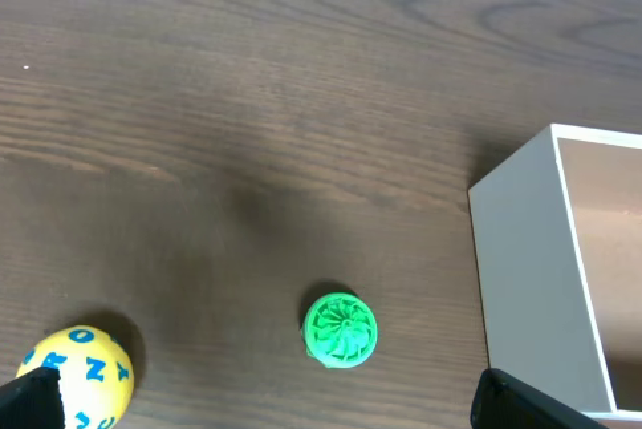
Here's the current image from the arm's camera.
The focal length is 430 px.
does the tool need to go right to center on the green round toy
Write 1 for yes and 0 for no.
1
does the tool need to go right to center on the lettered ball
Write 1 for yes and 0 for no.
0
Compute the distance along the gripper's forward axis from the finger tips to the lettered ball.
11.8 cm
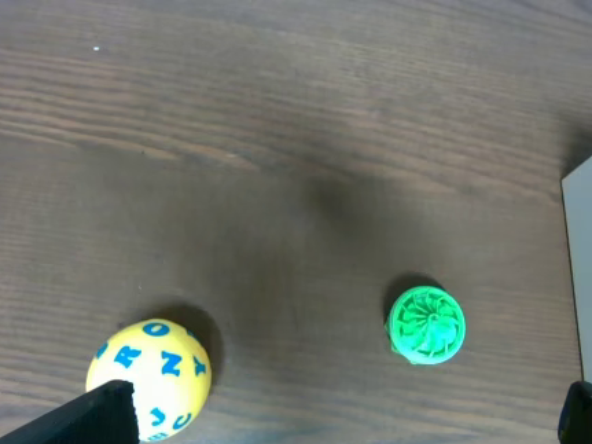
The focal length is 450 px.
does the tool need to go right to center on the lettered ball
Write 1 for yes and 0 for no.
0
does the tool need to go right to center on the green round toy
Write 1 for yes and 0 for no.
1
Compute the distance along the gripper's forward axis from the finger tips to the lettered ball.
11.5 cm
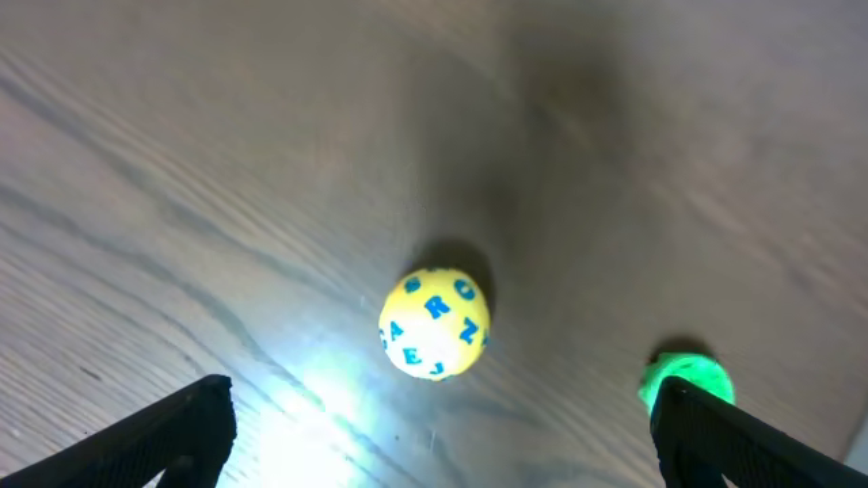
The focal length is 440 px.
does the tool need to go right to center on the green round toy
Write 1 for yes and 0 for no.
1
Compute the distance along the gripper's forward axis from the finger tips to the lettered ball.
12.6 cm
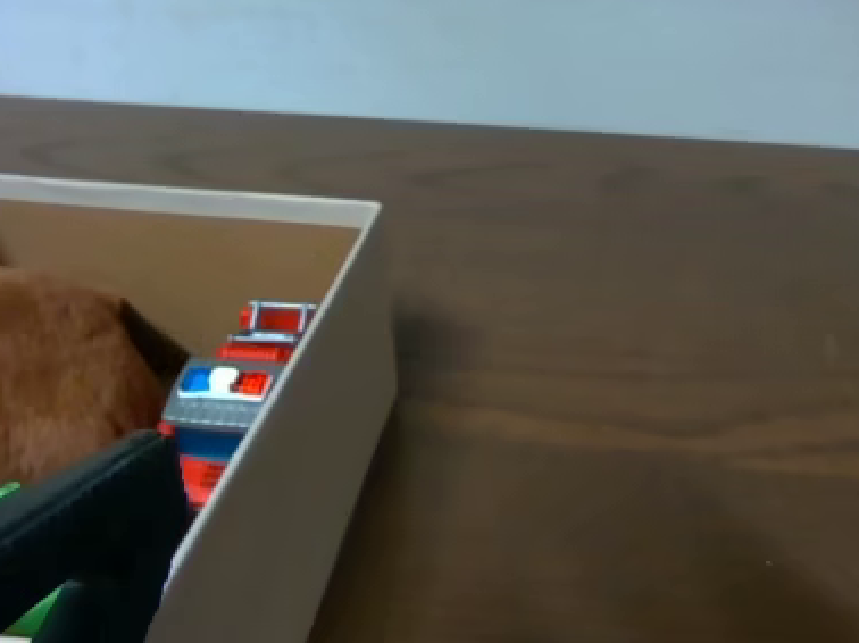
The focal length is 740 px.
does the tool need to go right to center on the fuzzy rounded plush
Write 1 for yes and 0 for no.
0
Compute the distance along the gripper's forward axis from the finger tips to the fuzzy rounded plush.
12.6 cm
